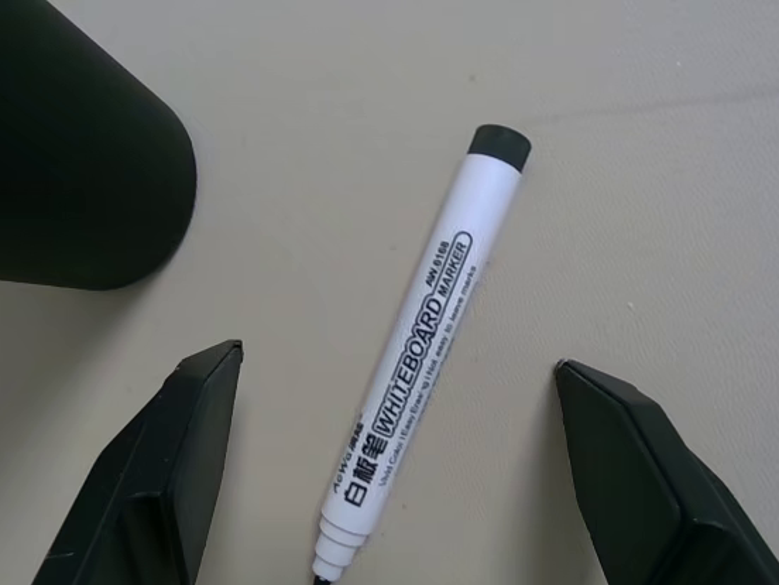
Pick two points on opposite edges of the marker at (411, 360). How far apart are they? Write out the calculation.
True size ≈ 1.4 cm
Edges: (385, 350), (437, 371)
Size in pixels = √((437 − 385)² + (371 − 350)²) = 56 px
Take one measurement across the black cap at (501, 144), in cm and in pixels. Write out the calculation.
True size ≈ 1.3 cm
Edges: (475, 135), (528, 155)
Size in pixels = √((528 − 475)² + (155 − 135)²) = 57 px
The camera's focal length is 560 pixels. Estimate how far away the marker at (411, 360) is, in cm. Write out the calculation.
Depth = focal length × true size / size in pixels = 560 × 1.4 / 56 = 14.0 cm
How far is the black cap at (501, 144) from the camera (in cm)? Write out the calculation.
Depth = focal length × true size / size in pixels = 560 × 1.3 / 57 = 12.8 cm
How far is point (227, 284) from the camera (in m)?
0.16
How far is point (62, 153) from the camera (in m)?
0.11
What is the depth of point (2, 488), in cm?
17.9
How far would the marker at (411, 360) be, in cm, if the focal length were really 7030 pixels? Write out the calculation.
Depth = focal length × true size / size in pixels = 7030 × 1.4 / 56 = 175.8 cm
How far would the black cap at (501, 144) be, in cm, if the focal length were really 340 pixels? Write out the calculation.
Depth = focal length × true size / size in pixels = 340 × 1.3 / 57 = 7.8 cm
